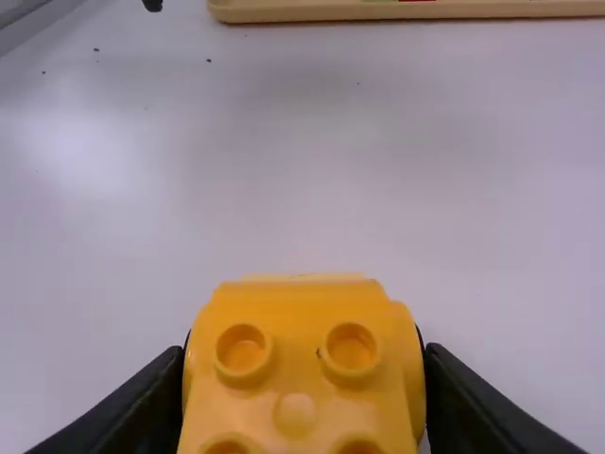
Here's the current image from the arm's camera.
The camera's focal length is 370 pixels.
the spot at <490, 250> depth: 14.4 cm
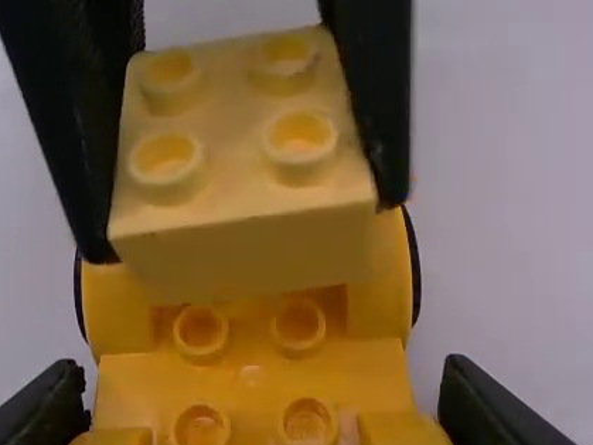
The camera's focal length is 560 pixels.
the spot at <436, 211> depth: 13.5 cm
